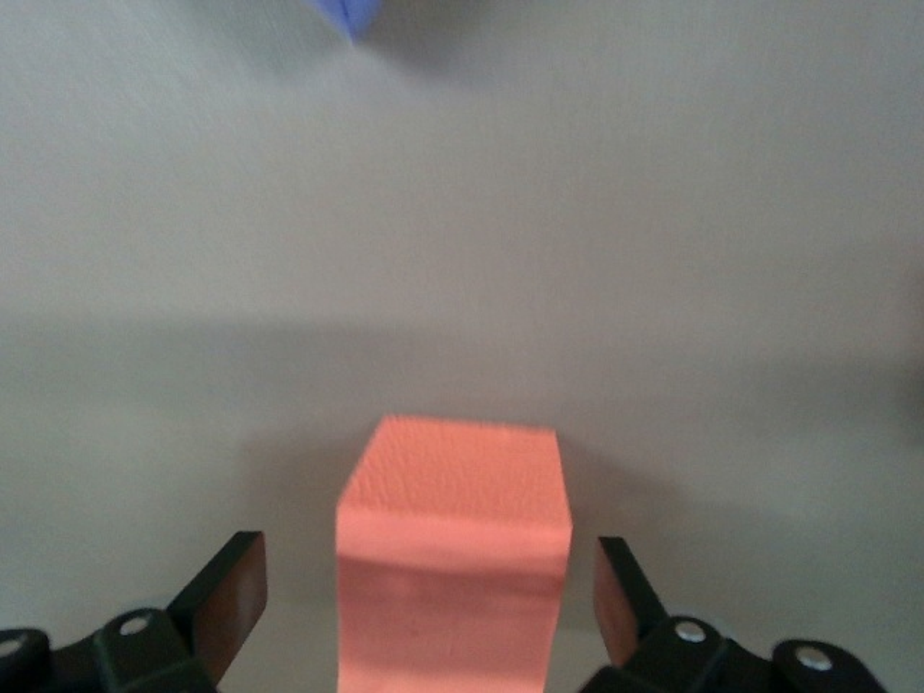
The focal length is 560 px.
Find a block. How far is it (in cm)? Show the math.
Position in the image: (454, 516)
Edges: (337, 555), (566, 555)
Size in the image = 566 - 337 = 229 px
True size ≈ 5.8 cm
Depth = focal length * true size / size in the image = 560 * 5.8 / 229 = 14.2 cm
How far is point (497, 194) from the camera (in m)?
0.18
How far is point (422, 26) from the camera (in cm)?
16.9
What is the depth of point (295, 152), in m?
0.18
